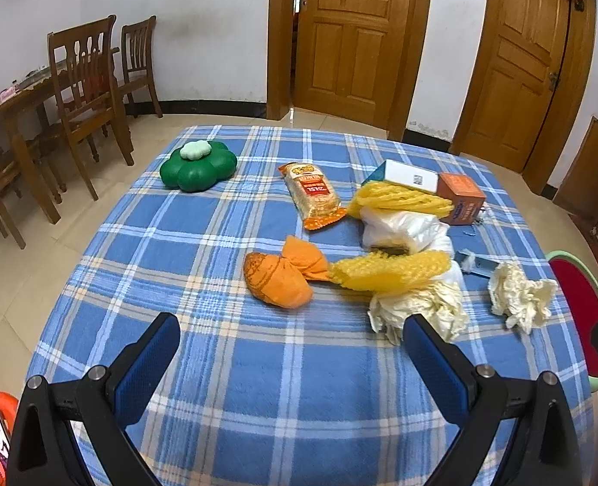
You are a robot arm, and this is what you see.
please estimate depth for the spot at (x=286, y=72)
Roughly 1655 mm.
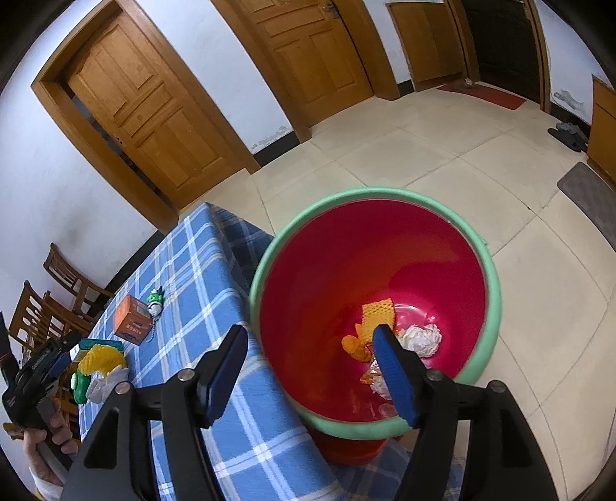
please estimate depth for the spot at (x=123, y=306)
Roughly 245 mm.
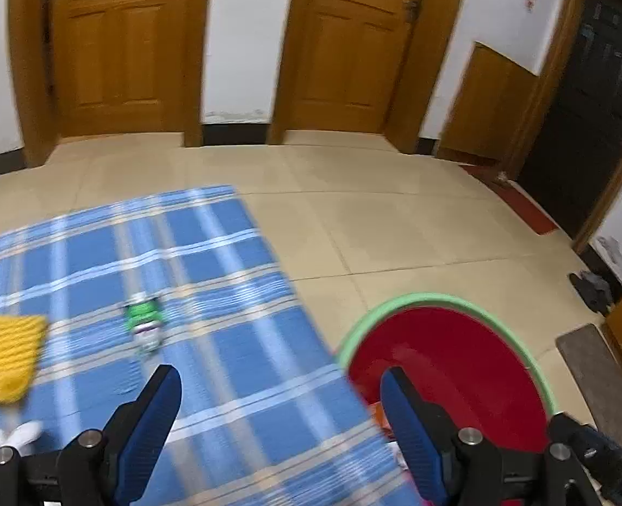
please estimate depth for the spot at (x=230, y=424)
Roughly 179 mm.
